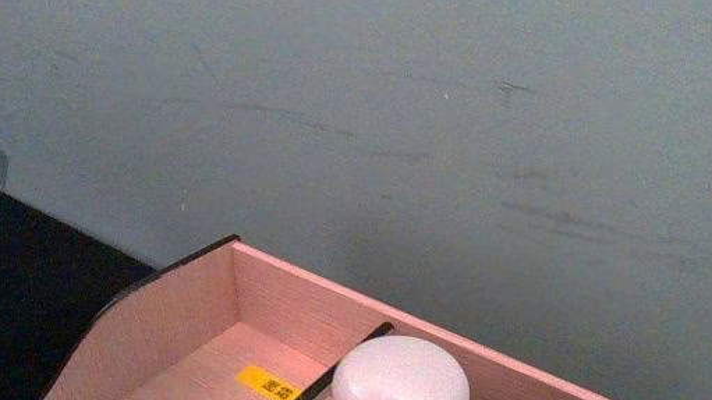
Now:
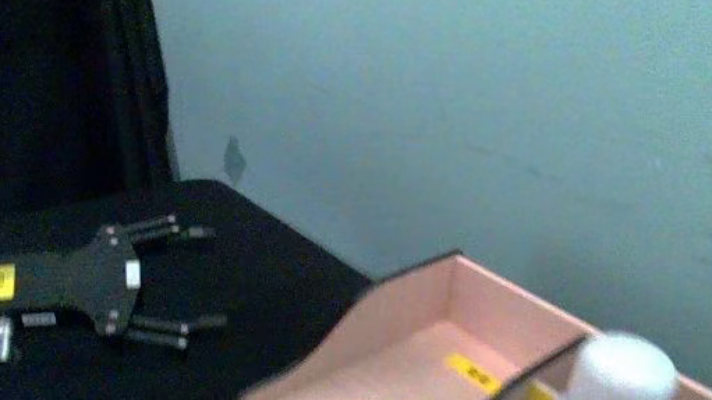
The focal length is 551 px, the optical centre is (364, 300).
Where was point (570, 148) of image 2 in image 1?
[351, 92]
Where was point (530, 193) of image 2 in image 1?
[319, 152]
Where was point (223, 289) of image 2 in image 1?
out of view
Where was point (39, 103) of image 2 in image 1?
out of view
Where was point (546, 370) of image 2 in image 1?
hidden
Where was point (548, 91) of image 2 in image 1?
[313, 24]
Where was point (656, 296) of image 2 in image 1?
[473, 254]
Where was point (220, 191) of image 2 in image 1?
out of view
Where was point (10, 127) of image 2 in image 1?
out of view
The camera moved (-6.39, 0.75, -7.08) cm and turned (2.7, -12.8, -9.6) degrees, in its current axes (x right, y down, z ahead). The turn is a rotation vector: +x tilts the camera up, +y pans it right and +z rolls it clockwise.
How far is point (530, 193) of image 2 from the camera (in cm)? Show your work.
Match in image 1: (319, 152)
Lens distortion: small
With the camera's turn undone = (319, 152) rotated by (-2.7, 12.8, 9.6) degrees = (465, 183)
Disparity in x = 465 − 530 = -65 px
Pixels from centre = 465 − 364 = 101 px
Depth = (focal length × move right − pixels from centre × move ahead) ÷ disparity = (551 × (-6.39) − 101 × (-7.08)) ÷ (-65) = (-3520.89 − (-715.08)) ÷ (-65) = -2805.81 ÷ (-65) = 43.2 cm
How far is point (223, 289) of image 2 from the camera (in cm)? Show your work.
Match in image 1: out of view, so can't triangulate
Estimated depth ≈ 59.1 cm
